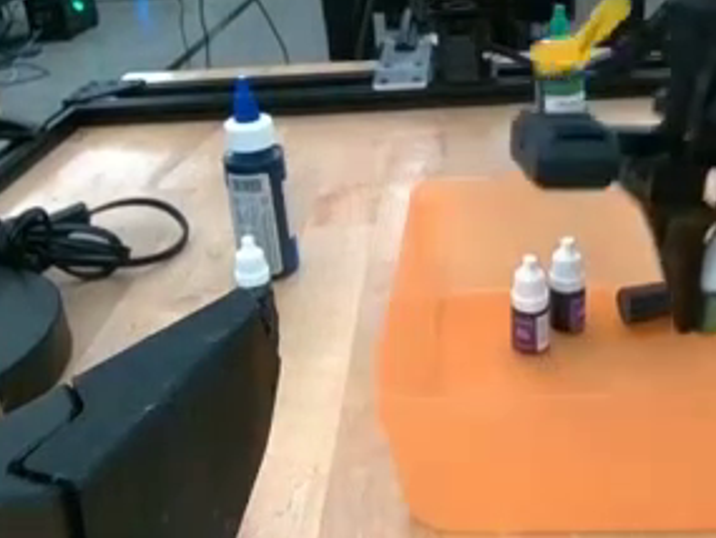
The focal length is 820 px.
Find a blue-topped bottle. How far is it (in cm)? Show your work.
Pixel: (257, 167)
Opposite edges: (242, 78), (269, 268)
Size in pixels = √((269 − 242)² + (268 − 78)²) = 192 px
Real size ≈ 11.2 cm
Distance = focal length × real size ÷ size in pixels = 820 × 11.2 ÷ 192 = 47.8 cm
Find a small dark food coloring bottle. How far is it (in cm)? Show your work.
Pixel: (564, 262)
Opposite edges: (566, 237), (566, 333)
Size in pixels = 333 − 237 = 96 px
Real size ≈ 4.8 cm
Distance = focal length × real size ÷ size in pixels = 820 × 4.8 ÷ 96 = 41.0 cm
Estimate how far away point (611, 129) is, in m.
0.33
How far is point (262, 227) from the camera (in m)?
0.46
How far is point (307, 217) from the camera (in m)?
0.54
